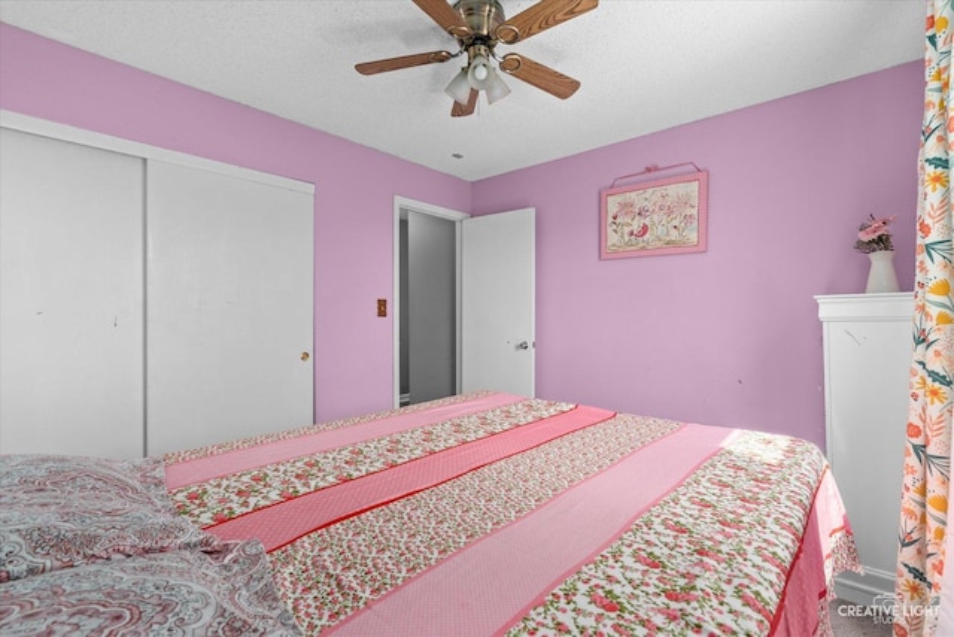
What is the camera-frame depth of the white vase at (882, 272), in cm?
199.7
